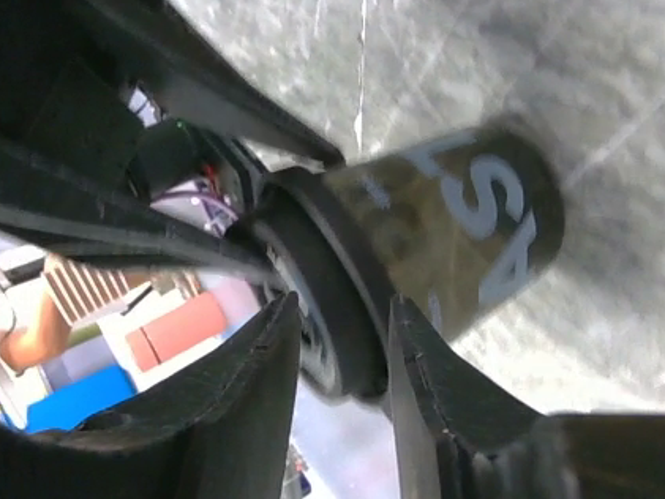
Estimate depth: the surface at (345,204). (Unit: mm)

Estimated at 179 millimetres.

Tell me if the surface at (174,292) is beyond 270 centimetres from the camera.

No.

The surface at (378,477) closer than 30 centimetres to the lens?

No.

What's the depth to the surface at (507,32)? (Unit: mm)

Roughly 214 millimetres.

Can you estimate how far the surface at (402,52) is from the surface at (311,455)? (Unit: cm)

approx 65.0 centimetres

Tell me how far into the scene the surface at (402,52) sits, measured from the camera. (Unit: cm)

It's 27.2 centimetres away.

